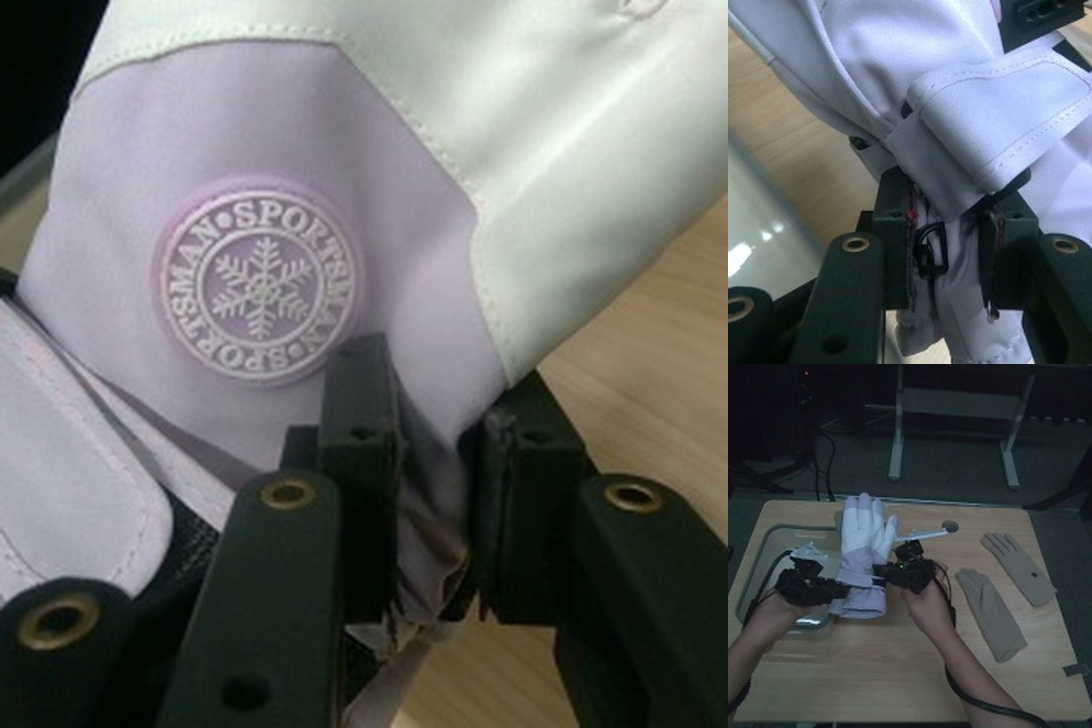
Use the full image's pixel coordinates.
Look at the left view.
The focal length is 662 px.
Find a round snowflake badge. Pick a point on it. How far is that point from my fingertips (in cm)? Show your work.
Where the fingertips would meet: pixel (409, 401), depth ≈ 11.2 cm
Round snowflake badge: pixel (259, 283), depth ≈ 9.4 cm
Forward = object depth - fingertip depth = 9.4 - 11.2 = -1.8 cm
Right of the fingertips ≈ -2.3 cm
Down from the fingertips ≈ -1.8 cm
Total distance = √(forward² + right² + down²) = √((-1.8)² + (-2.3)² + (-1.8)²) = 3.4 cm
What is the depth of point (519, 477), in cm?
7.8
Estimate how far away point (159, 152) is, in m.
0.090
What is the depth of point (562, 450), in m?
0.078
